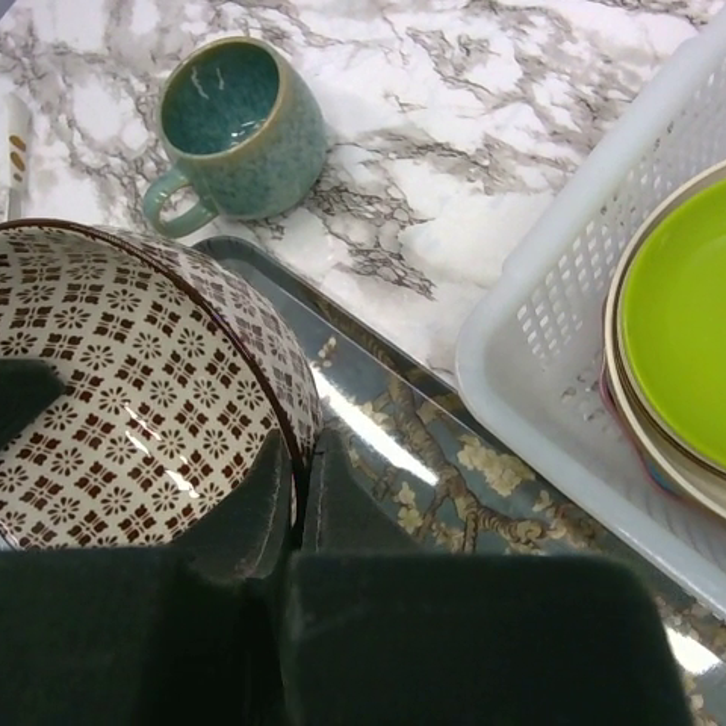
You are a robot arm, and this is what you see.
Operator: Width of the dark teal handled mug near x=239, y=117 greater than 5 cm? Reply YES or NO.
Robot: YES
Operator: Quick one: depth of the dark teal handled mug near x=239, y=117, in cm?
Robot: 44.2
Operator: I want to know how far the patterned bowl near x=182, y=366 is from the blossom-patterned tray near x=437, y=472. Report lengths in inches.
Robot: 8.3
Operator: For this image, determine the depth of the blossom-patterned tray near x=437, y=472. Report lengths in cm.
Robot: 35.4
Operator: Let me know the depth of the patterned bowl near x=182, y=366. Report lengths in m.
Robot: 0.187
